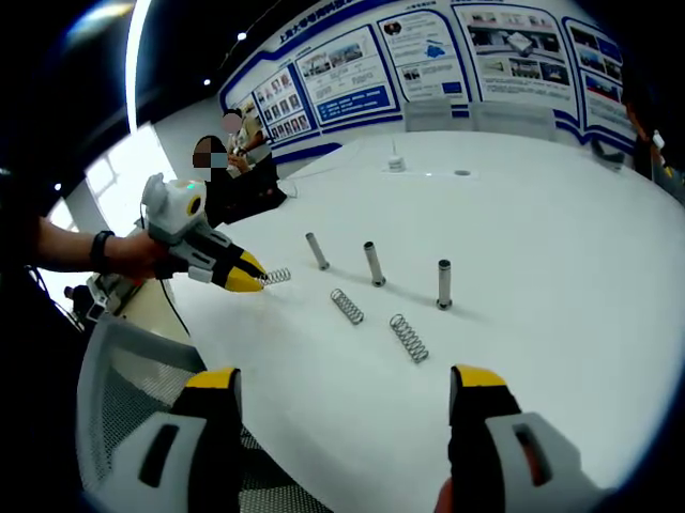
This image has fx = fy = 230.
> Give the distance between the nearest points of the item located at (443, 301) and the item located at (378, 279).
2.8 inches.
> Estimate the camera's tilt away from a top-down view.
55 deg.
